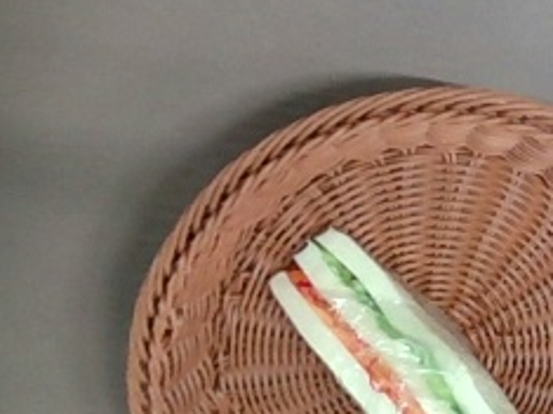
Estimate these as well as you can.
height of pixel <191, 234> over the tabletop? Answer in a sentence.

Relative to the tabletop, the height of pixel <191, 234> is 5.1 centimeters.

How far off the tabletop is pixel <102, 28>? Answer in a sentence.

Measured up from the tabletop, pixel <102, 28> is at 0.0 centimeters.

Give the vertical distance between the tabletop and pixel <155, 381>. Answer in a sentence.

Pixel <155, 381> is 5.4 centimeters above the tabletop.

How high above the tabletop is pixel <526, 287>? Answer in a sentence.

Pixel <526, 287> is 1.7 centimeters above the tabletop.

